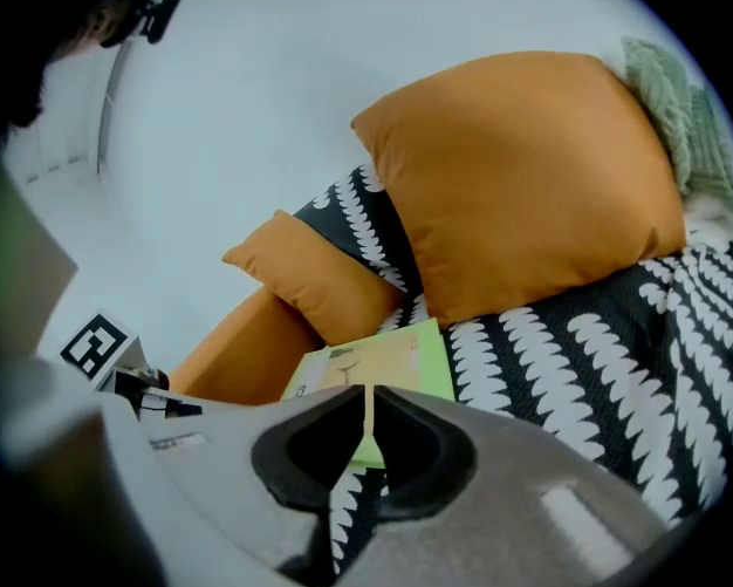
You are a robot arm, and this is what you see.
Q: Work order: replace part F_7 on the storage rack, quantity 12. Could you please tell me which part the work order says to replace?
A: Part F_7.
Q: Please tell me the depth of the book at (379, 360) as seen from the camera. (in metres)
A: 0.209
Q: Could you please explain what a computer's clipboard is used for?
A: It temporarily holds copied or cut content so that it can be pasted elsewhere.
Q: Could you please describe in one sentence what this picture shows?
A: A gripper with black fingertips points towards a flat, book-like object with a green border, lying on black and white patterned fabric near orange cushions and a pale wall.
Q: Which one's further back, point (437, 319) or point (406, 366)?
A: point (437, 319)
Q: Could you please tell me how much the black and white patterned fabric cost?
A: Sorry, the photo can't show that.
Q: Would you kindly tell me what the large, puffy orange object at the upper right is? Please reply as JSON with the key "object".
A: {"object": "cushion"}
